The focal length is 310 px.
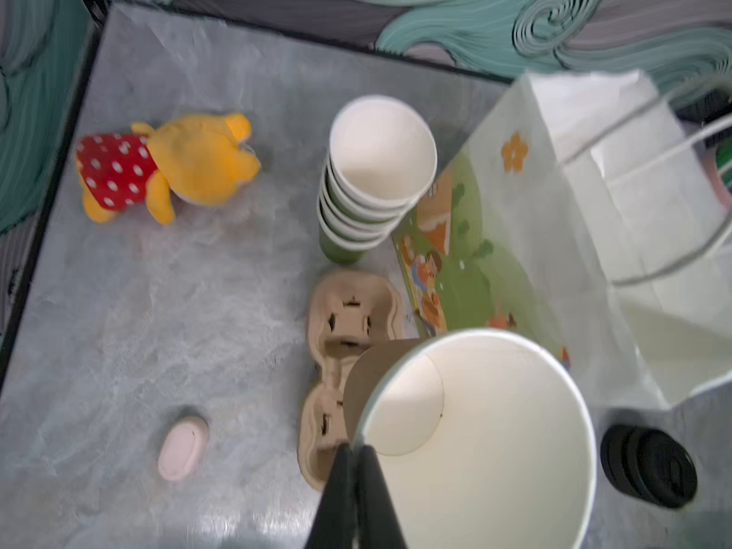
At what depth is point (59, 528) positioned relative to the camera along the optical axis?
0.290 metres

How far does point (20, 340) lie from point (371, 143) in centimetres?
43.2

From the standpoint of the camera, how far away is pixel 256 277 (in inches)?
15.81

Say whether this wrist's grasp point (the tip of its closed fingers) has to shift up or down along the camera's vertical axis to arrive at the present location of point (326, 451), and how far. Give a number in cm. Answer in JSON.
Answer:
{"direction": "down", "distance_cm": 13.2}

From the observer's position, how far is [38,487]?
0.966ft

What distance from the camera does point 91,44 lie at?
1.514ft

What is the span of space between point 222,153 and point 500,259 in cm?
31.7

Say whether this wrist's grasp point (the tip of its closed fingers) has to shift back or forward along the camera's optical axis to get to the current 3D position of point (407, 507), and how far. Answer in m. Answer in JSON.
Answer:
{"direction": "forward", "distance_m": 0.043}

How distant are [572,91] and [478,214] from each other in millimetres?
100

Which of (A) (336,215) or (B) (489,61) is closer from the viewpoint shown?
(A) (336,215)

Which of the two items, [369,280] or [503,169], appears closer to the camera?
[503,169]

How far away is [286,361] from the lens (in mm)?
384

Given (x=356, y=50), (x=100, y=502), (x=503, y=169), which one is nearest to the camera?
(x=503, y=169)

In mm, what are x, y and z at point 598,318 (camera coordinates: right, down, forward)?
(141, 25, 195)

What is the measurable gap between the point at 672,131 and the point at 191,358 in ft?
1.613

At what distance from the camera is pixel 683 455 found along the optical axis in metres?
0.423

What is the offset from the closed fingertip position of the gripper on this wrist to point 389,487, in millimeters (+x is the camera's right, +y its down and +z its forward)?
(17, 41, 51)

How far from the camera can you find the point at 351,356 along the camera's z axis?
0.335 metres

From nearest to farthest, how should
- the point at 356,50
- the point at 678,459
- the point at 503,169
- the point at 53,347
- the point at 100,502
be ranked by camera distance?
the point at 503,169
the point at 100,502
the point at 53,347
the point at 678,459
the point at 356,50

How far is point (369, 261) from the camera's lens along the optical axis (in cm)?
44.5

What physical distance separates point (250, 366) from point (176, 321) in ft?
0.343

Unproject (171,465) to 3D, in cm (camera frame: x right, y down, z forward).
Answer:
(-20.3, 18.6, 30.6)

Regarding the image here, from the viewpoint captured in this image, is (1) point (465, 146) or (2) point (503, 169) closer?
(2) point (503, 169)

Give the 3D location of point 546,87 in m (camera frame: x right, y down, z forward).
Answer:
(0.122, -0.119, 0.221)

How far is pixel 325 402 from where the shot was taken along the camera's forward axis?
351 mm

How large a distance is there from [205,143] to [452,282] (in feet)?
1.029

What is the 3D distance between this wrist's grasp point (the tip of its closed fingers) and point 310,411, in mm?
234
